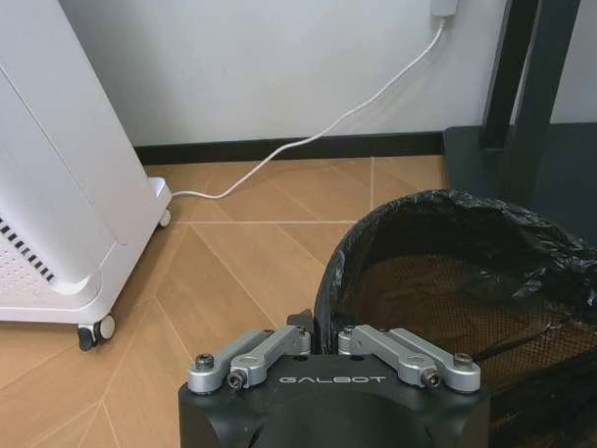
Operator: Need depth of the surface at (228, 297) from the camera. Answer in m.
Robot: 0.707 metres.
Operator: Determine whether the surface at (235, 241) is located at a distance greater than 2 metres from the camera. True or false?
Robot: False.
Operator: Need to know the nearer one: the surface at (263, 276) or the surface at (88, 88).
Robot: The surface at (88, 88).
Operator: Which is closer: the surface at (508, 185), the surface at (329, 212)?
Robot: The surface at (508, 185).
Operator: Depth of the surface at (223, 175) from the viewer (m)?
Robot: 0.991 metres.
